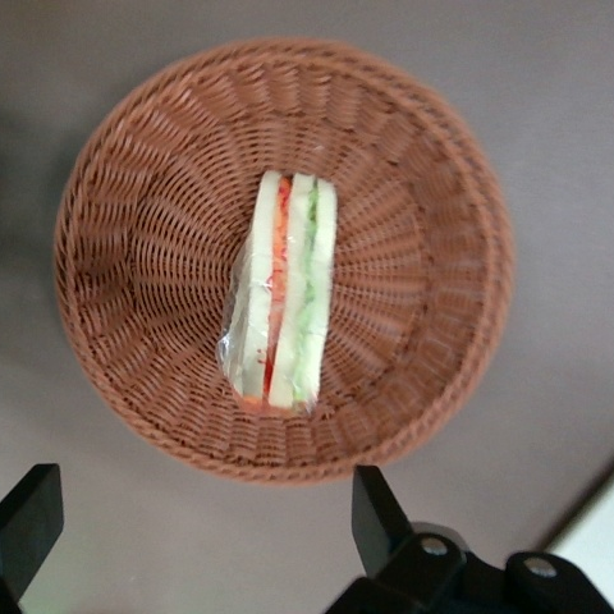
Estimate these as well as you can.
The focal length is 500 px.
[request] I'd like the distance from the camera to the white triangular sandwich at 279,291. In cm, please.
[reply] About 28.5 cm
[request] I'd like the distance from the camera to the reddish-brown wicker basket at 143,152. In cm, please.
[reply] About 32.8 cm
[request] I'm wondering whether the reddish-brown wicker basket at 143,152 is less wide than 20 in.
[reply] Yes
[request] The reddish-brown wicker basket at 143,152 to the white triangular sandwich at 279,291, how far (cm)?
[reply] About 13.5 cm
